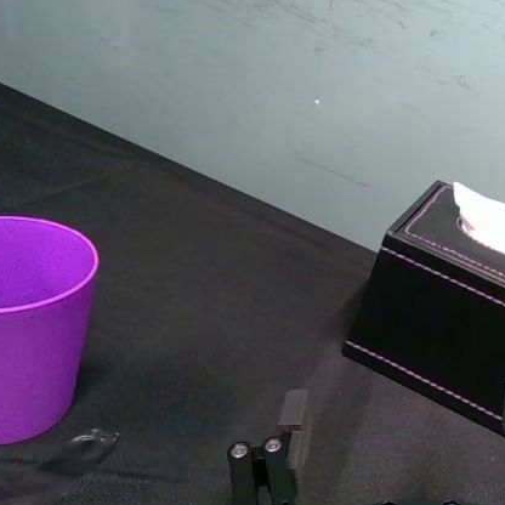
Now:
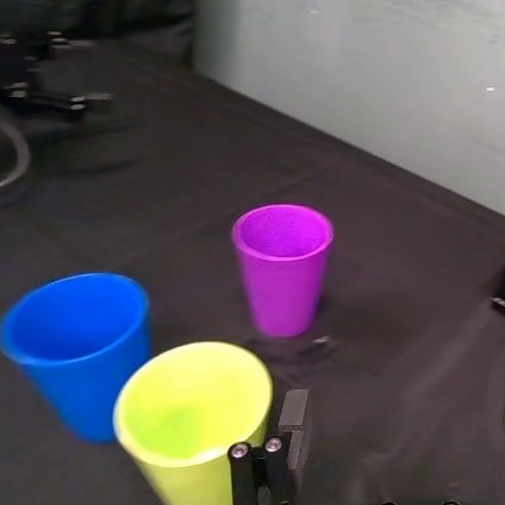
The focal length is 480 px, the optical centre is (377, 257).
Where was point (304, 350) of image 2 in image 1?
[52, 459]
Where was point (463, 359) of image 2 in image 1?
[312, 434]
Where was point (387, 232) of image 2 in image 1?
[197, 260]
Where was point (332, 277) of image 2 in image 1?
[109, 329]
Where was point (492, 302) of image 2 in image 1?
[343, 348]
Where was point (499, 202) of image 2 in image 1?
[328, 226]
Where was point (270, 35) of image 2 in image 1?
[33, 14]
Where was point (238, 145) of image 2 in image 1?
out of view
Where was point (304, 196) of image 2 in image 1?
[69, 211]
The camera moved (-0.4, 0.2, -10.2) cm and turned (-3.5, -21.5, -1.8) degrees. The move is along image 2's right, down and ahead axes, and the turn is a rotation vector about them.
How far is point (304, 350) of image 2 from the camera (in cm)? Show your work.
Match in image 1: (52, 459)
Lens distortion: small
With the camera's turn undone = (52, 459) rotated by (3.5, 21.5, 1.8) degrees = (269, 392)
Parallax in y = 392 - 350 = 42 px
Pixels from centre = 392 - 257 = 135 px
Depth = (focal length × move down - pixels from centre × move ahead) / parallax = (480 × 0.2 - 135 × (-10.2)) / 42 = (96 - (-1377)) / 42 = 1473 / 42 = 35.1 cm
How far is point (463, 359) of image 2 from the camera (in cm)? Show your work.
Match in image 1: (312, 434)
Lens distortion: small
With the camera's turn undone = (312, 434) rotated by (3.5, 21.5, 1.8) degrees = (489, 405)
Parallax in y = 405 - 359 = 46 px
Pixels from centre = 405 - 257 = 148 px
Depth = (focal length × move down - pixels from centre × move ahead) / parallax = (480 × 0.2 - 148 × (-10.2)) / 46 = (96 - (-1509.6)) / 46 = 1605.6 / 46 = 34.9 cm
